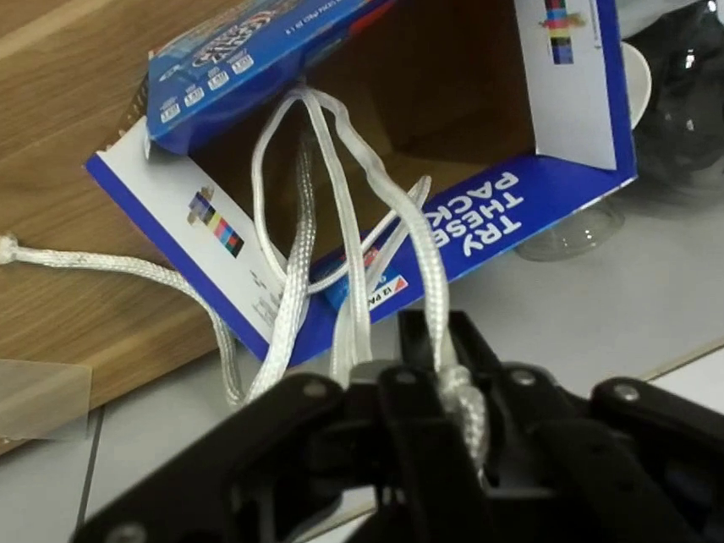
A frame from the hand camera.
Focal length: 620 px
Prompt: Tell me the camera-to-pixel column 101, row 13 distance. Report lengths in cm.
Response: Approx. 46 cm

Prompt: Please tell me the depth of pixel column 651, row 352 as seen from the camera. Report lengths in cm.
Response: Approx. 45 cm

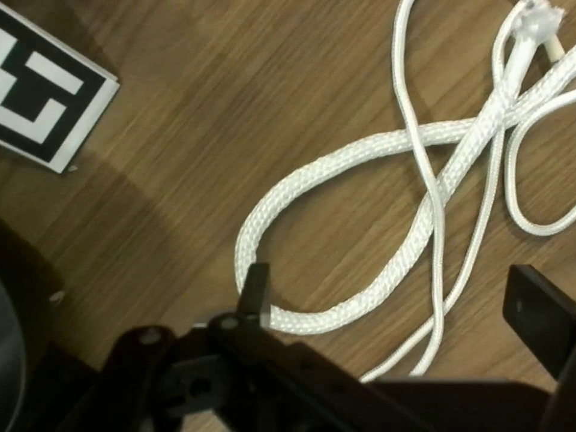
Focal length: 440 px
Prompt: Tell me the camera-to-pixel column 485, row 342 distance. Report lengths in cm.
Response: Approx. 30 cm

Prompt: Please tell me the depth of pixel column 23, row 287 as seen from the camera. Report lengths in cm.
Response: Approx. 26 cm

